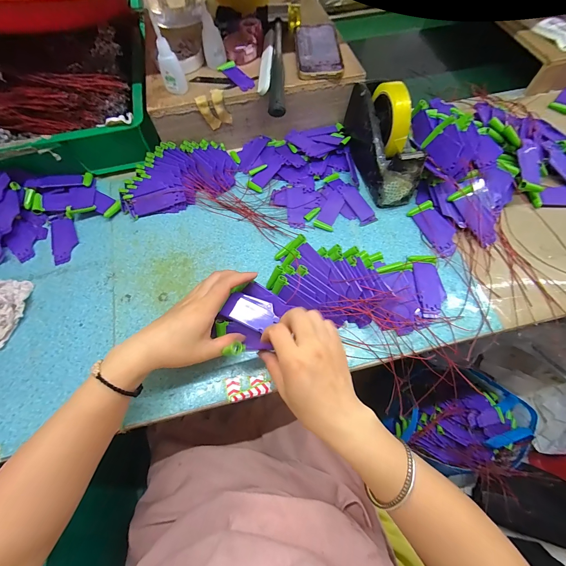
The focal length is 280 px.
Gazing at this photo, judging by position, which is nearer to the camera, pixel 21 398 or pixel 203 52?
pixel 21 398

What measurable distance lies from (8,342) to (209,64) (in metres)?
0.504

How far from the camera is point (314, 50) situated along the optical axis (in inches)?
17.88

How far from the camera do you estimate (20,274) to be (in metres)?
0.396

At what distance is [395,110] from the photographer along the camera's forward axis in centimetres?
37.7

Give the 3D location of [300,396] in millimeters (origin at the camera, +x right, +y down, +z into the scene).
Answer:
(16, 101, 246)

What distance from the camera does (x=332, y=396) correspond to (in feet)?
0.806

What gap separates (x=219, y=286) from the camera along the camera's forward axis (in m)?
0.303

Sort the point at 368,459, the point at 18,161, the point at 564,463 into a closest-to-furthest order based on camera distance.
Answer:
the point at 368,459 < the point at 18,161 < the point at 564,463

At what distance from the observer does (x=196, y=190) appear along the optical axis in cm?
44.3

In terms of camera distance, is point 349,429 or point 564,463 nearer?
point 349,429

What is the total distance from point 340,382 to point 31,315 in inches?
16.20

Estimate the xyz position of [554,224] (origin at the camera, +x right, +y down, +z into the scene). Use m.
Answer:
(0.415, -0.090, 0.421)

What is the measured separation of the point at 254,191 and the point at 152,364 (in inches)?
11.99

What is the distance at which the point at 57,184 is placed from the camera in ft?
1.467

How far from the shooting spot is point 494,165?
398 mm

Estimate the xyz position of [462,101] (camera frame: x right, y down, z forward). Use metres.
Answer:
(0.351, -0.354, 0.537)

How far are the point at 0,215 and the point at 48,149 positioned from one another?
128 millimetres

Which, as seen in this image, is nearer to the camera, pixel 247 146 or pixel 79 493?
pixel 79 493

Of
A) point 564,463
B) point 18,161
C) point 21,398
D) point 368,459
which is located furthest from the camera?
point 564,463

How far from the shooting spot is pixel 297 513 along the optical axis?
326 millimetres

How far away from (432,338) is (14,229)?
2.024 feet

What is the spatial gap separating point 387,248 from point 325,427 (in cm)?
26.7
